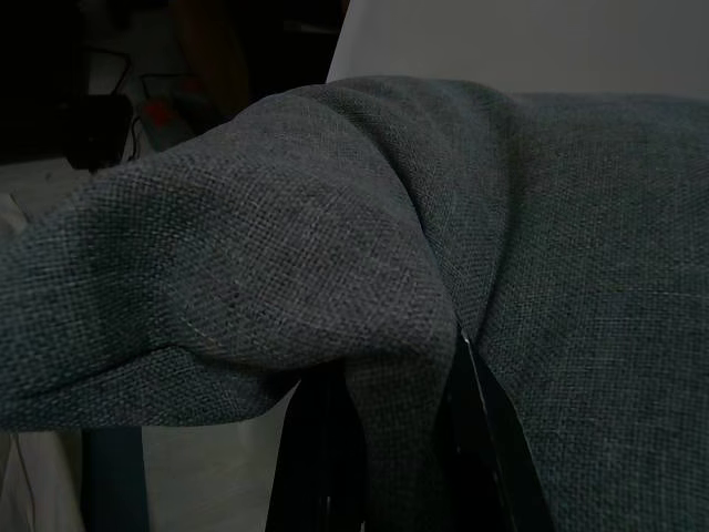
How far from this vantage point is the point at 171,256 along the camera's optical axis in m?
0.07

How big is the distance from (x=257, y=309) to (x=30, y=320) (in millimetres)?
30

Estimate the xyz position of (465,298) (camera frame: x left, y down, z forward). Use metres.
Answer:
(-0.023, 0.008, 0.099)

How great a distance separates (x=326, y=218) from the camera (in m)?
0.07

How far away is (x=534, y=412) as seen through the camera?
0.08m

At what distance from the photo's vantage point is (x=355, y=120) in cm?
11.6

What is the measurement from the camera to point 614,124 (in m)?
0.13

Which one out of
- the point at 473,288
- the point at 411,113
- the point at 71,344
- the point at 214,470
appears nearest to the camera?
the point at 71,344

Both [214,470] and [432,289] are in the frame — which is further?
[214,470]

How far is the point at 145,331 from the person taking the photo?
0.224 ft

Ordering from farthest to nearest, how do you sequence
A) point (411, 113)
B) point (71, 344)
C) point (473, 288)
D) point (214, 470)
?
point (214, 470) → point (411, 113) → point (473, 288) → point (71, 344)

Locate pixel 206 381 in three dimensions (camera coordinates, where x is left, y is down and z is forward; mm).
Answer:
(24, 19, 72)

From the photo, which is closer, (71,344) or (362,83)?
(71,344)

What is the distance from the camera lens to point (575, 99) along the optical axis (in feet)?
0.50

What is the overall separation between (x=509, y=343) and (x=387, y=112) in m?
0.06

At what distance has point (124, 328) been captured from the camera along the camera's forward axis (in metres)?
0.07

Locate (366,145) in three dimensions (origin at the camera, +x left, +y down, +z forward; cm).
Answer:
(-0.1, -2.7, 10.7)

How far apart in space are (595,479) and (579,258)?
0.05m

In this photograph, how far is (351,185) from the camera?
75 millimetres

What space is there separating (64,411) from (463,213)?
0.08 m

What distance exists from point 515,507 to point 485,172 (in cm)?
8.1

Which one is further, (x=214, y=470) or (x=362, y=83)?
(x=214, y=470)
